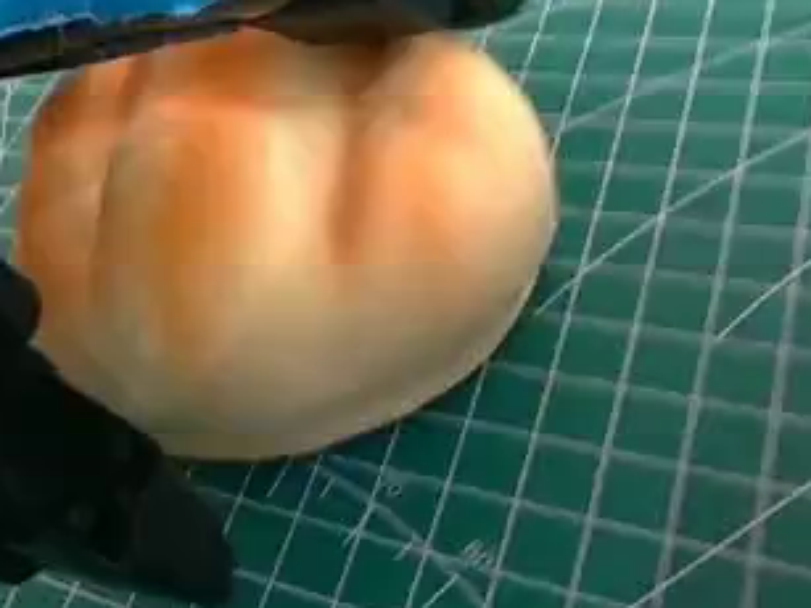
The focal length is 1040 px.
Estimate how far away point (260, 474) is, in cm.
14.8
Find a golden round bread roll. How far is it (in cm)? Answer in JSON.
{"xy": [278, 233], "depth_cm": 12.0}
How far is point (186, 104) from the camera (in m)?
0.128
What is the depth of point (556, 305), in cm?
14.9
